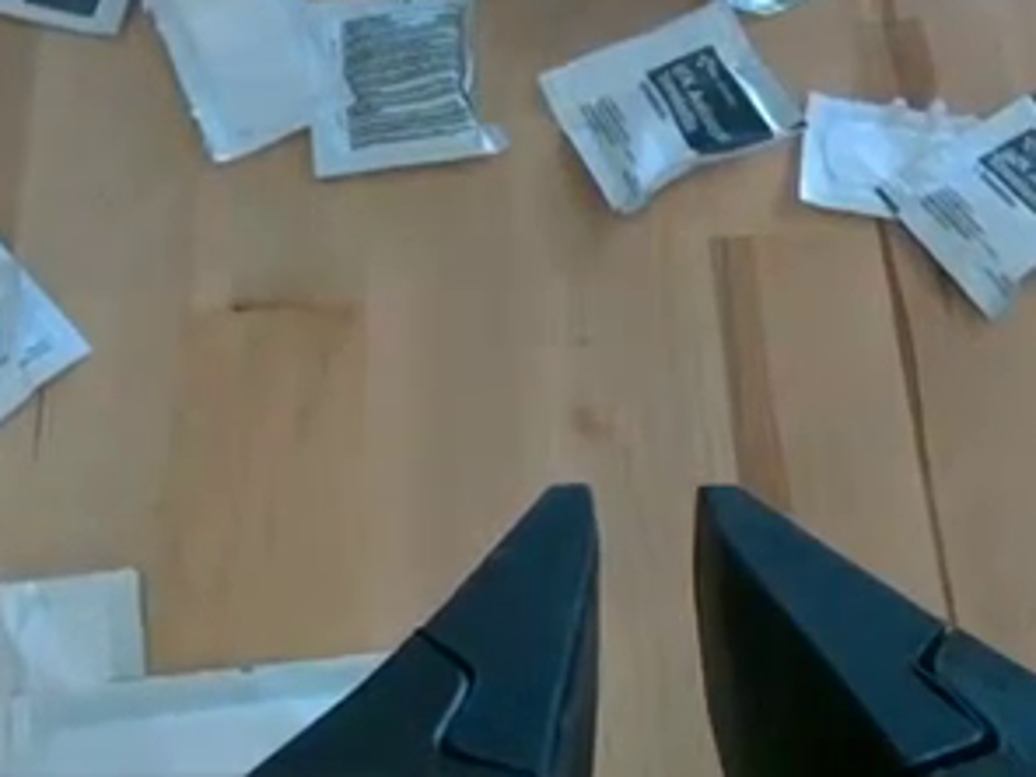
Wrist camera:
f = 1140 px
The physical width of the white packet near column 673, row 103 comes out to 5.7 cm.
